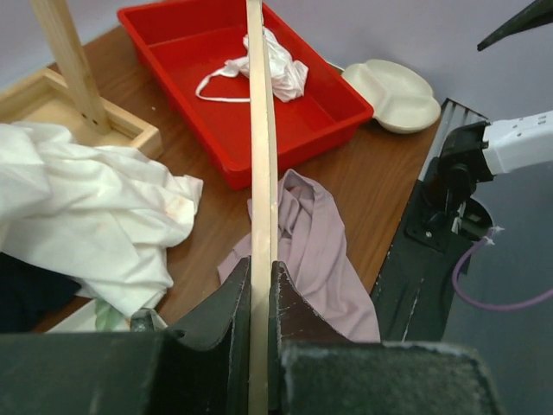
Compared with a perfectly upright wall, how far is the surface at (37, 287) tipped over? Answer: ~46 degrees.
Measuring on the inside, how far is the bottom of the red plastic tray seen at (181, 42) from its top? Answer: ~0.073 metres.
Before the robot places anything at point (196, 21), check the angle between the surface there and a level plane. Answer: ~87 degrees.
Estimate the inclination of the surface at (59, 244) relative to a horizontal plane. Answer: ~33 degrees.
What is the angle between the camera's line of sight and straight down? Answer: ~33 degrees.
